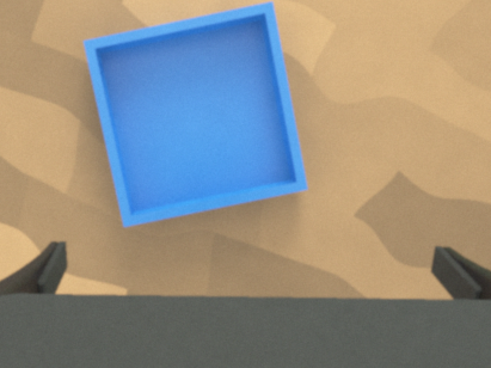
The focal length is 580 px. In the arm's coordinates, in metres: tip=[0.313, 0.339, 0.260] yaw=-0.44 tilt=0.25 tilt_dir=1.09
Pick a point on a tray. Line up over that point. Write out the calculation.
Tray: at (196, 114)
Spot straight below the gripper: (218, 199)
Gap right in the picture ≈ -0.014 m
Gap up in the picture ≈ 0.048 m
Picture right, in the arm's axes = (cos(yaw), sin(yaw)) = (cos(-0.44), sin(-0.44)) = (0.905, -0.426)
Picture up, in the arm's axes = (-sin(yaw), cos(yaw)) = (0.426, 0.905)
Move = gap right × picture right + gap up × picture up = -0.014 × (0.905, -0.426) + 0.048 × (0.426, 0.905) = (0.008, 0.049) m
Goal = tip + move = (0.313, 0.339) + (0.008, 0.049) = (0.321, 0.388) m
Length of the move = √(0.008² + 0.049²) = 0.050 m
Lined up to begin with (within 0.02 m)? 0.050 ≥ 0.02, so no
